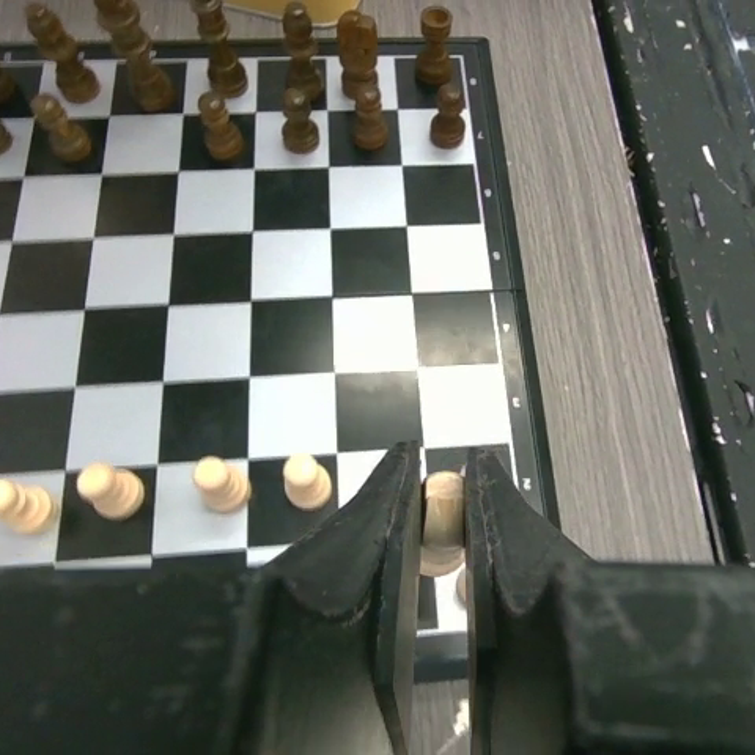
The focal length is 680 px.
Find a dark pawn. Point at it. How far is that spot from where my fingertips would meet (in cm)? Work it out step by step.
Where the fingertips would meet: at (438, 463), depth ≈ 14.9 cm
Dark pawn: at (298, 129), depth ≈ 28.7 cm
Forward = object depth - fingertip depth = 28.7 - 14.9 = 13.8 cm
Right of the fingertips ≈ -6.2 cm
Down from the fingertips ≈ -12.4 cm
Total distance = √(forward² + right² + down²) = √(13.8² + (-6.2)² + (-12.4)²) = 19.6 cm
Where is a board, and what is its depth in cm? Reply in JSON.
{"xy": [150, 307], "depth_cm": 26.3}
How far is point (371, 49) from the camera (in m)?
0.289
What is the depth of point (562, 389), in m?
0.280
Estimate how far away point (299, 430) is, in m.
0.249
